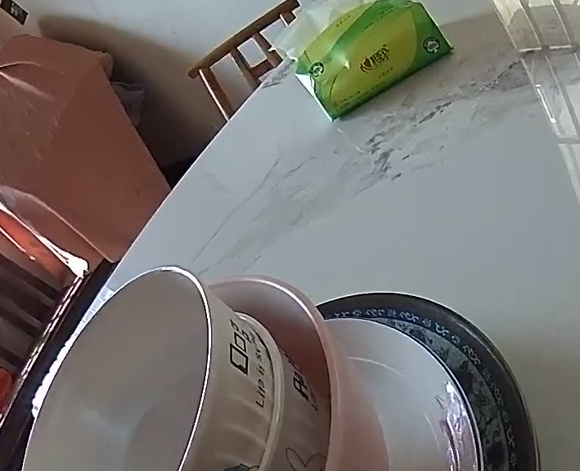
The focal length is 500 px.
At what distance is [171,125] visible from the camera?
246.5cm

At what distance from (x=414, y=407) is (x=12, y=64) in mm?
2483

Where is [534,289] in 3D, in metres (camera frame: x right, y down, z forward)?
(0.114, 0.021, 0.216)

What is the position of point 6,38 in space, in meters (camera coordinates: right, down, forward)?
(-1.597, -1.255, 2.425)

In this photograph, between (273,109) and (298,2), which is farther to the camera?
(298,2)

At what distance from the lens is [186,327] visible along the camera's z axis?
164mm

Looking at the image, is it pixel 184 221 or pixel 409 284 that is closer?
pixel 409 284

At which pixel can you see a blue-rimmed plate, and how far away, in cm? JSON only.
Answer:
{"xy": [500, 410], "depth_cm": 15.1}

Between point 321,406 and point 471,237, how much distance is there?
0.545ft

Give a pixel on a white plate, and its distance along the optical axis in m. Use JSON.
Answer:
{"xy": [420, 426], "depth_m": 0.176}

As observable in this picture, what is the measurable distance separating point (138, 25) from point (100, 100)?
377mm

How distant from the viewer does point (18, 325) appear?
248.3cm

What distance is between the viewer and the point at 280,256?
1.230ft

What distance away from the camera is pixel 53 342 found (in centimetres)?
221.7

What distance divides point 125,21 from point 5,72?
66.1 cm

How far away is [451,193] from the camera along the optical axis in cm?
30.0

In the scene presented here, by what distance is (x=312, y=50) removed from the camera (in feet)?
1.48

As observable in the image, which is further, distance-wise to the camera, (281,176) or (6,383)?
(6,383)

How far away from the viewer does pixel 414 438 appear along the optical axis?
0.17 metres
